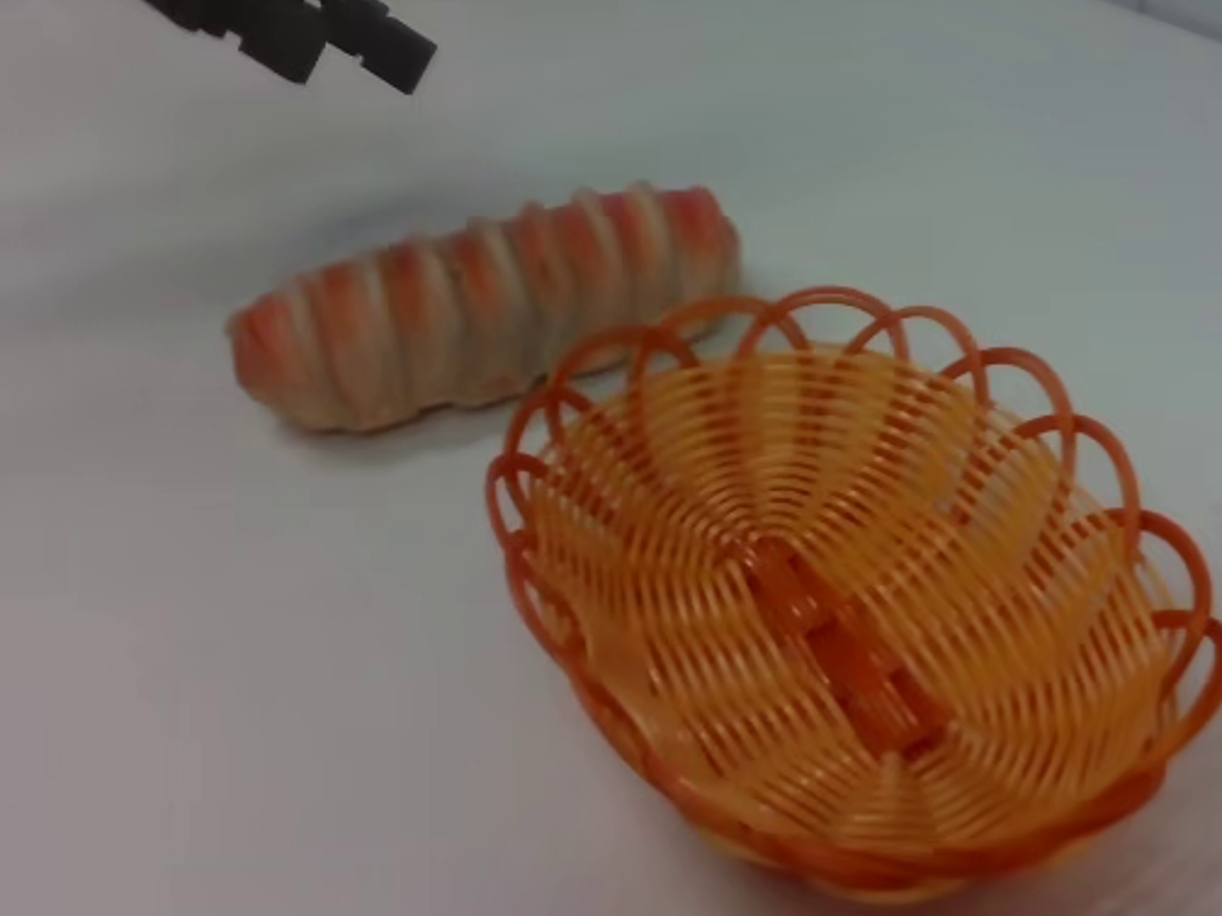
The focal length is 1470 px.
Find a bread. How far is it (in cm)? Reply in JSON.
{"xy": [474, 312], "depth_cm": 40.5}
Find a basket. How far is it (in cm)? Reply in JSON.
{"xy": [853, 625], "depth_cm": 32.1}
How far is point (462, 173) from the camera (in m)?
0.557
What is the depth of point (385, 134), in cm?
59.4
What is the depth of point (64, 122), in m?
0.628
